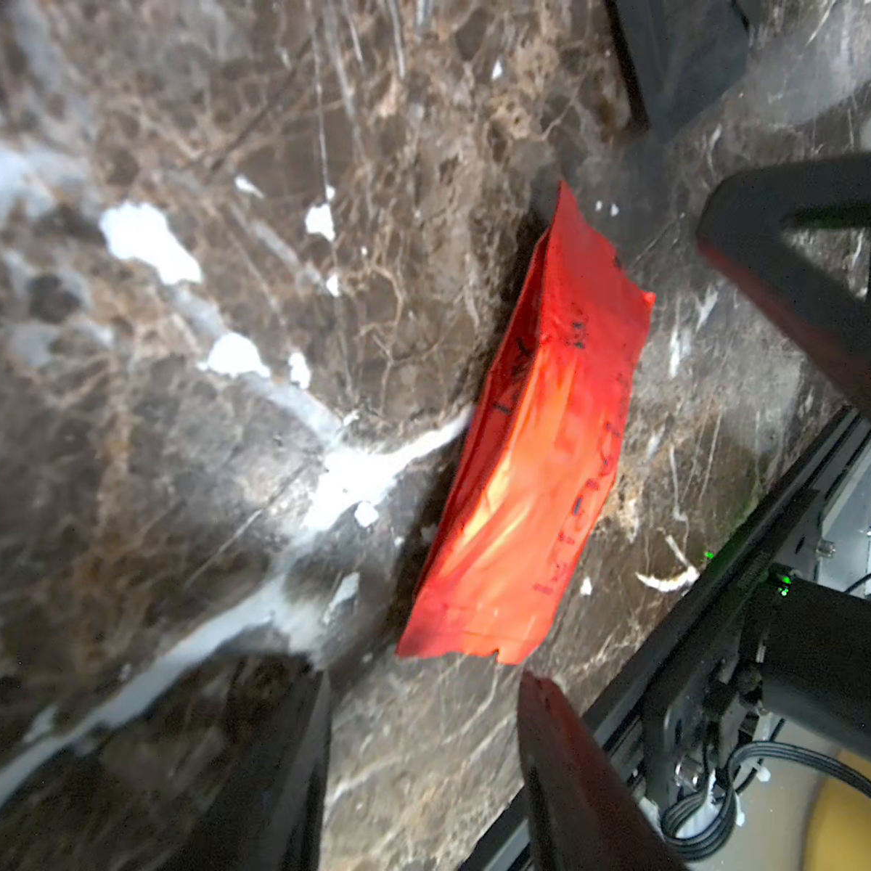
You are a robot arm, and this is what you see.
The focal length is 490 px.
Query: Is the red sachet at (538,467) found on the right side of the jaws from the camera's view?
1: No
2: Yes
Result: 2
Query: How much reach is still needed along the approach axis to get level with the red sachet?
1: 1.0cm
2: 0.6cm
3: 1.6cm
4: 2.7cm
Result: 4
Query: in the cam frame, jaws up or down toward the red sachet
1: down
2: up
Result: 2
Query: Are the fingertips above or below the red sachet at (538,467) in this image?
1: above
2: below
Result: 2
